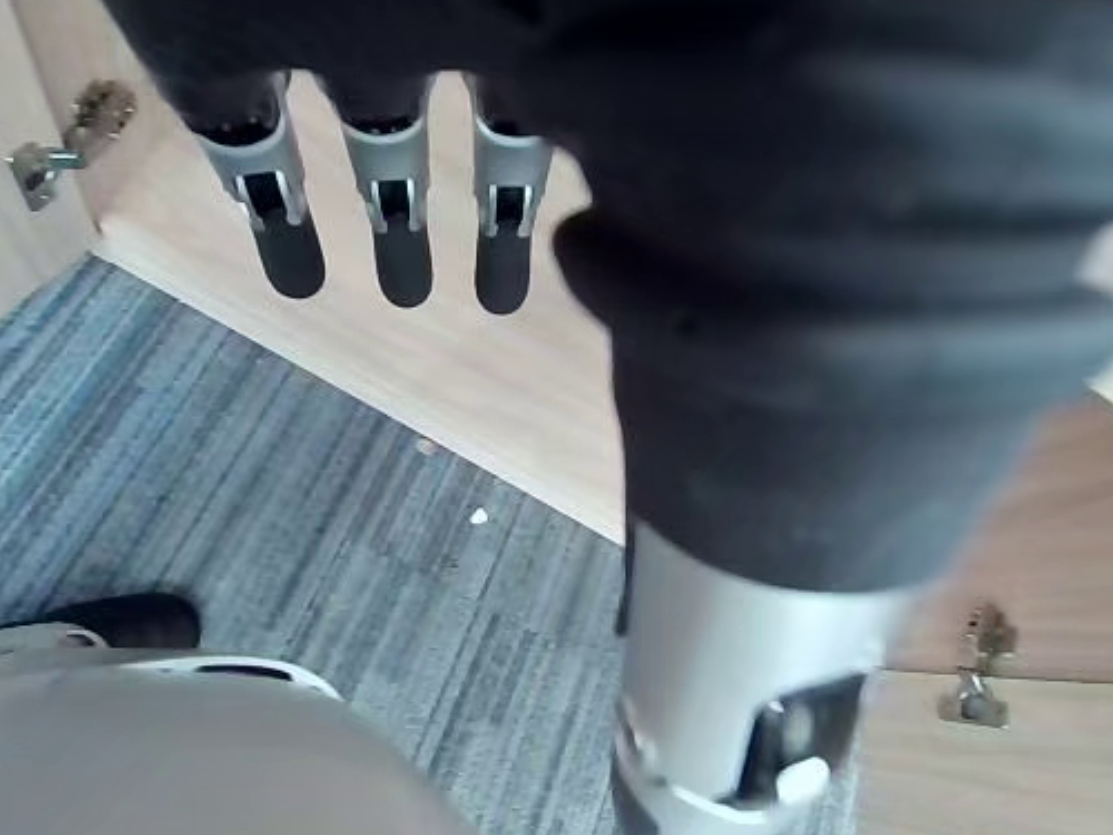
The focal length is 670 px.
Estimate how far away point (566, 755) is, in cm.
61.9
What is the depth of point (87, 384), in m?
0.58
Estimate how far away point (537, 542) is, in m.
0.67
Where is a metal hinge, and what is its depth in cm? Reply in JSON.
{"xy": [105, 107], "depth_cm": 46.5}
